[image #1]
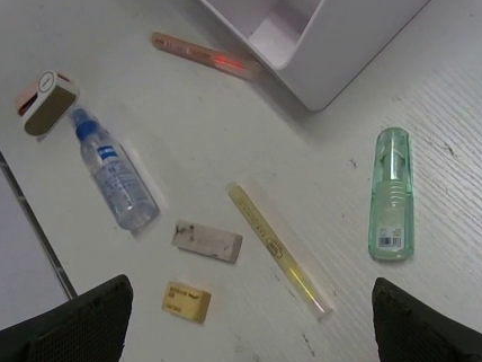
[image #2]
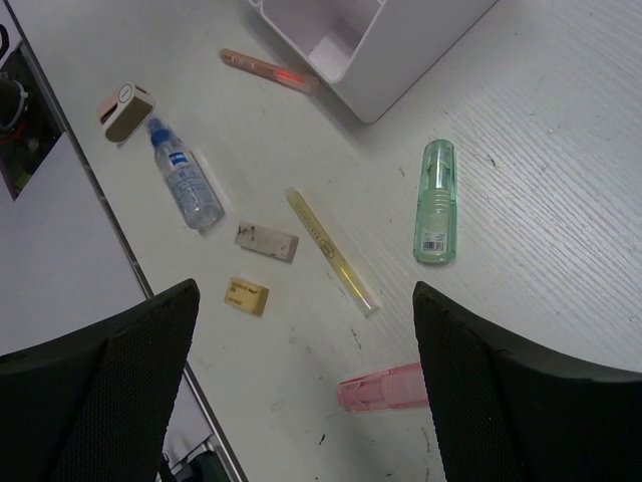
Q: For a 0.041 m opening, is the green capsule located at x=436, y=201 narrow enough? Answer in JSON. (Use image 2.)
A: {"estimate": true}
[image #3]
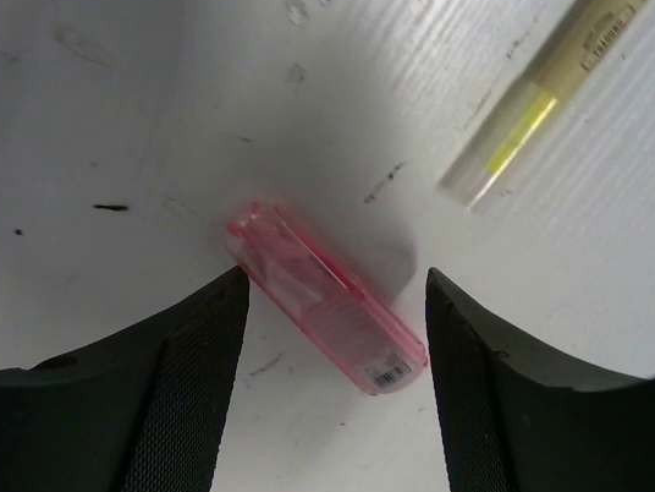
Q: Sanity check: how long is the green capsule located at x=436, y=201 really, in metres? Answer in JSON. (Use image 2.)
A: {"estimate_m": 0.086}
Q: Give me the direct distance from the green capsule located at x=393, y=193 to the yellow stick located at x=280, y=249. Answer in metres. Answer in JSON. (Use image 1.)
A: {"estimate_m": 0.084}
